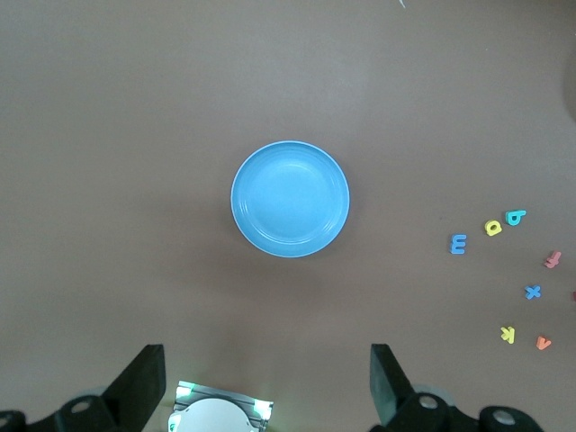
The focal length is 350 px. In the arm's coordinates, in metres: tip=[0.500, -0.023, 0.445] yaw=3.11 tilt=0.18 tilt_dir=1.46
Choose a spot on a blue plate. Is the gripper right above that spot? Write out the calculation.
Blue plate: pixel (291, 195)
Spot straight below the gripper: (287, 187)
Error right in the picture ≈ 0.005 m
Error up in the picture ≈ -0.014 m
Picture right, in the arm's axes = (cos(yaw), sin(yaw)) = (cos(3.11), sin(3.11)) = (-1.000, 0.032)
Picture up, in the arm's axes = (-sin(yaw), cos(yaw)) = (-0.032, -1.000)
Move = error right · picture right + error up · picture up = 0.005 · (-1.000, 0.032) + (-0.014) · (-0.032, -1.000) = (-0.005, 0.014) m
Goal = tip + move = (0.500, -0.023) + (-0.005, 0.014) = (0.495, -0.009) m
Distance to move = √((-0.005)² + 0.014²) = 0.015 m
Lined up (within 0.02 m)? 0.015 < 0.02, so yes
